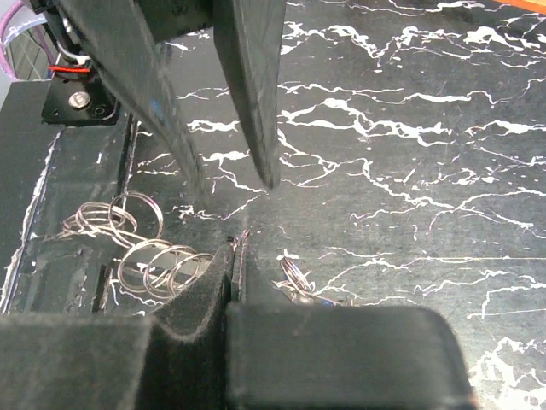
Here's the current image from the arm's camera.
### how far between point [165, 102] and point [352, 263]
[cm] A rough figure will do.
20

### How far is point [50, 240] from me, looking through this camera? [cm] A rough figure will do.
28

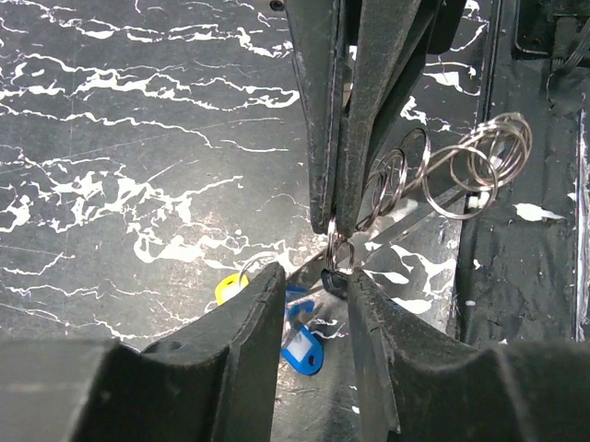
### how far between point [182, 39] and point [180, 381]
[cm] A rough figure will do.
37

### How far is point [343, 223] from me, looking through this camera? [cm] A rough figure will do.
13

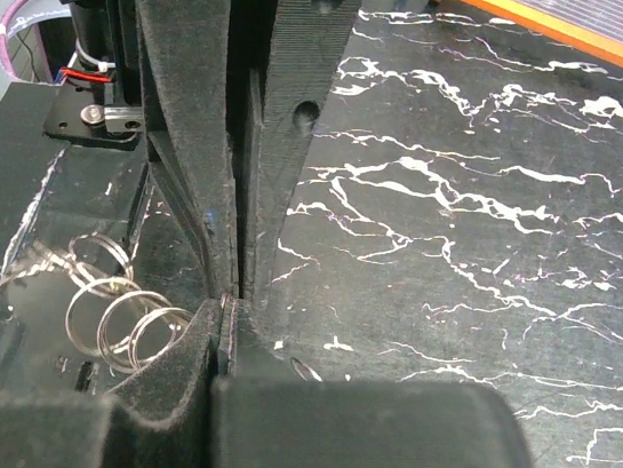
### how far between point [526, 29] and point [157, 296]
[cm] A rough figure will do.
44

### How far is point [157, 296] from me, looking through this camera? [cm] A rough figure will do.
29

